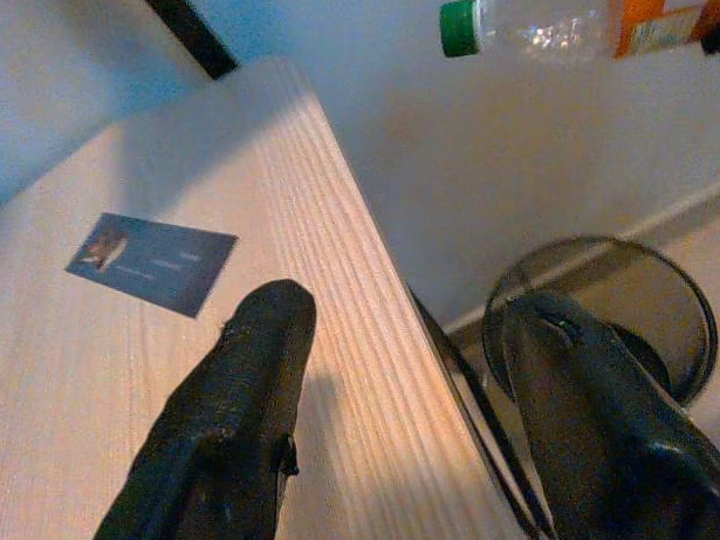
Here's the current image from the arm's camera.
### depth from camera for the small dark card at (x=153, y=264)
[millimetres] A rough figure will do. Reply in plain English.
The camera sees the small dark card at (x=153, y=264) at a depth of 258 mm.

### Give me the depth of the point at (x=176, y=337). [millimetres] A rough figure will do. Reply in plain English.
The point at (x=176, y=337) is at a depth of 222 mm.

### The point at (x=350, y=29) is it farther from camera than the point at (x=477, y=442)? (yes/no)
yes

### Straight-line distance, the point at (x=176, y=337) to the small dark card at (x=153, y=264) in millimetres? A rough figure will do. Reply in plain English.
From the point at (x=176, y=337) to the small dark card at (x=153, y=264) it is 55 mm.

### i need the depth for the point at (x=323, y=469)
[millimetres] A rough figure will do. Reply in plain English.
In camera coordinates, the point at (x=323, y=469) has a depth of 159 mm.

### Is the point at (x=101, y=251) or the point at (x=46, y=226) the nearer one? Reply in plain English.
Weighing the point at (x=101, y=251) against the point at (x=46, y=226) for camera distance, the nearer is the point at (x=101, y=251).

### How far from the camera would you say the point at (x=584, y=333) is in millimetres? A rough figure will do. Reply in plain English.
The camera is separated from the point at (x=584, y=333) by 77 mm.

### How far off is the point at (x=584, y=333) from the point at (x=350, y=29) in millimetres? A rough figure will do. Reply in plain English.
Straight-line distance, the point at (x=350, y=29) to the point at (x=584, y=333): 378 mm.

